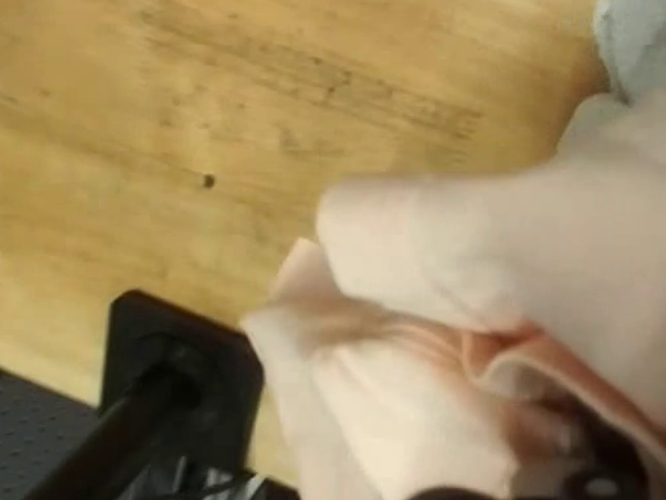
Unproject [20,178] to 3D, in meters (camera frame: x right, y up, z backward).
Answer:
(-0.136, 0.031, -0.461)

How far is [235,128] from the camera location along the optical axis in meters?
0.407

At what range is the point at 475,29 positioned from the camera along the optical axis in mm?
351

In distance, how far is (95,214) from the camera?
1.489 feet

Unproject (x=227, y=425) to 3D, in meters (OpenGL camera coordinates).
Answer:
(-0.049, -0.084, -0.471)

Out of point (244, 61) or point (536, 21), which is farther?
point (244, 61)

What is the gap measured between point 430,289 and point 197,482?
1.240 feet

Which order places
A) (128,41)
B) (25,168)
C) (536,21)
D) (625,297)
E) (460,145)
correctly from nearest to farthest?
(625,297) < (536,21) < (460,145) < (128,41) < (25,168)

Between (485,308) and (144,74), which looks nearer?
(485,308)

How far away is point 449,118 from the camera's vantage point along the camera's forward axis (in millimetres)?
369

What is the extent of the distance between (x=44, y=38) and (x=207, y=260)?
0.110 meters

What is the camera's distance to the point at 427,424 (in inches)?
5.94

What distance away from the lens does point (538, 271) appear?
0.450 feet

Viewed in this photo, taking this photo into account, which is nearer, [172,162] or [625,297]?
[625,297]

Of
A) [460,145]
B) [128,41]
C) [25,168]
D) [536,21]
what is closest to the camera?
[536,21]

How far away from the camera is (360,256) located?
154 millimetres

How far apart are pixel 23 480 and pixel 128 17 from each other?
97.3 centimetres

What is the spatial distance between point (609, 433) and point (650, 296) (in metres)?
0.022

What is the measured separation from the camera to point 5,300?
506 mm

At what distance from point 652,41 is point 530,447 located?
0.203m

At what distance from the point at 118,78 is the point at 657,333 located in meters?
0.324

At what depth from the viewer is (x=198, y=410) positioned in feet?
1.531

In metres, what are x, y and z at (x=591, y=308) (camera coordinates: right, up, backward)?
(0.037, -0.008, -0.134)
